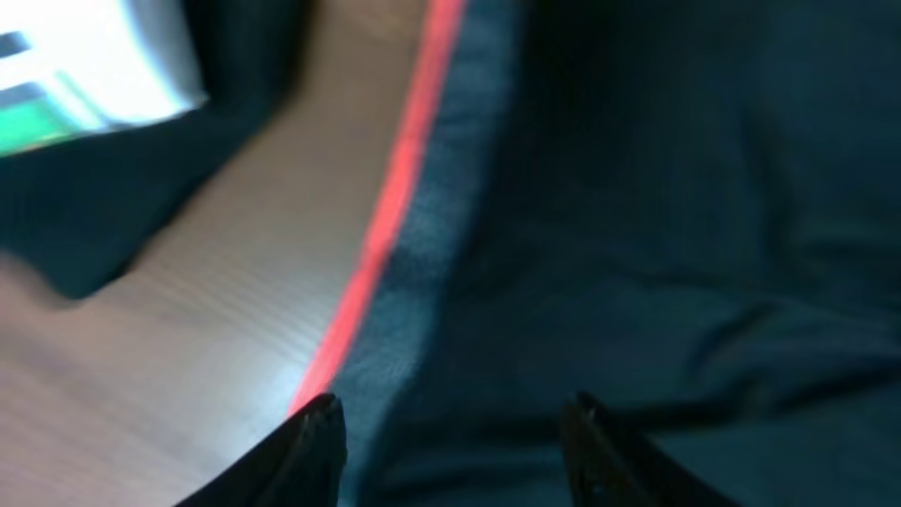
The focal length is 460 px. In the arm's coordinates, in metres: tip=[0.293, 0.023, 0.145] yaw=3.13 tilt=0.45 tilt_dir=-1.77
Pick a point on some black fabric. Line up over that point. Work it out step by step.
Black fabric: pixel (95, 190)
Going straight down, the gripper lands at: (426, 312)
Error right in the picture ~ -0.148 m
Error up in the picture ~ 0.058 m
Picture right, in the arm's axes = (cos(yaw), sin(yaw)) = (cos(3.13), sin(3.13)) = (-1.000, 0.012)
Picture up, in the arm's axes = (-sin(yaw), cos(yaw)) = (-0.012, -1.000)
Move = error right * picture right + error up * picture up = -0.148 * (-1.000, 0.012) + 0.058 * (-0.012, -1.000) = (0.147, -0.060) m
Target = tip + move = (0.293, 0.023) + (0.147, -0.060) = (0.440, -0.037) m
Length of the move = sqrt(0.147**2 + (-0.060)**2) = 0.159 m
Lined up to begin with (within 0.02 m)? 0.159 >= 0.02, so no
